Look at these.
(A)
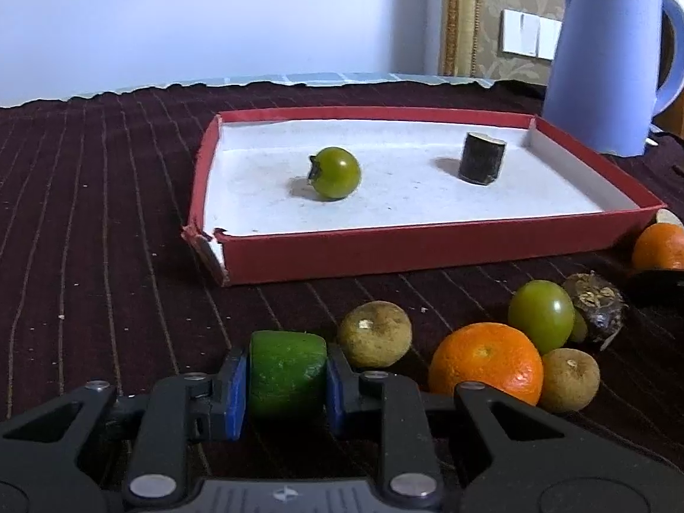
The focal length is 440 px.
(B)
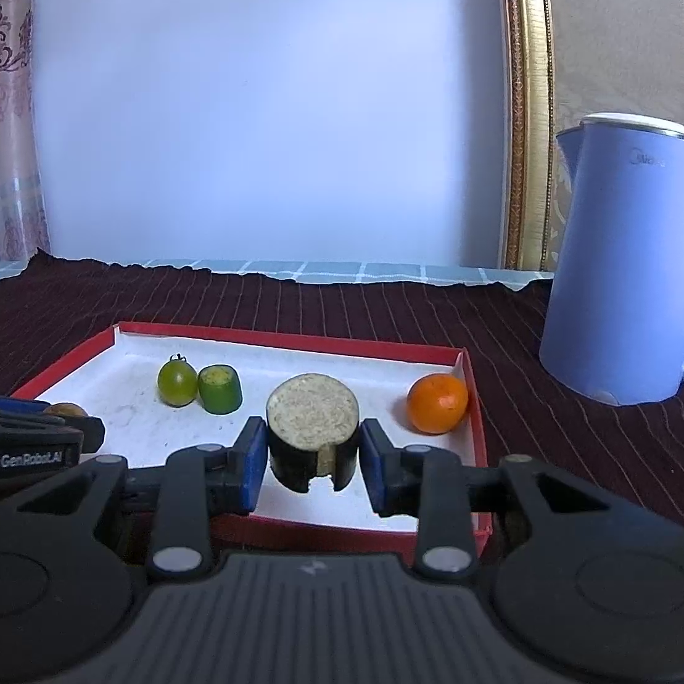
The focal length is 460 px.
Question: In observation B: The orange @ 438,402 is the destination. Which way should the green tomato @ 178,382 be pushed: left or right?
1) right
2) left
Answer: 1)

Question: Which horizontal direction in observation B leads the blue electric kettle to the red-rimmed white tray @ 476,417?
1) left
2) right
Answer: 1)

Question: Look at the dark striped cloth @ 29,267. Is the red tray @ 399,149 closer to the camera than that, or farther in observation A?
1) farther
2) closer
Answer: 1)

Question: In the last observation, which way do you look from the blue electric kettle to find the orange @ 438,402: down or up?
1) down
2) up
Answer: 1)

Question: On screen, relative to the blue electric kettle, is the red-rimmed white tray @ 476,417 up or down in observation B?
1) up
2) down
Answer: 2)

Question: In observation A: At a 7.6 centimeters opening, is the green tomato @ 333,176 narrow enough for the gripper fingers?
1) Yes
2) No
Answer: 1)

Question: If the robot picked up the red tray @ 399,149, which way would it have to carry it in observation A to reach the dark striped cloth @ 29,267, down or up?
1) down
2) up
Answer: 1)

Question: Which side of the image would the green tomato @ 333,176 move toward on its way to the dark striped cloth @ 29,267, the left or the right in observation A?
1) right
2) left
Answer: 2)

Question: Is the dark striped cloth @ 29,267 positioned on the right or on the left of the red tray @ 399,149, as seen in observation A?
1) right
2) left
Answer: 2)

